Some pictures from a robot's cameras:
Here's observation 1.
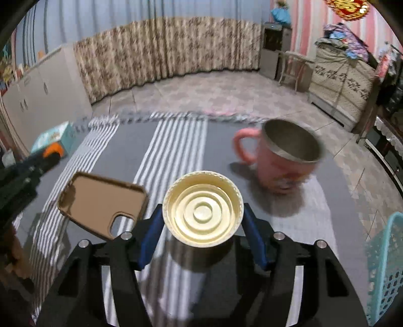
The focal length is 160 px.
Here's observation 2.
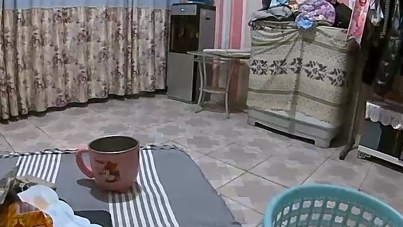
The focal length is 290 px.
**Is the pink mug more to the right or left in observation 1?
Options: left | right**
right

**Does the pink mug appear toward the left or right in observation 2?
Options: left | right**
left

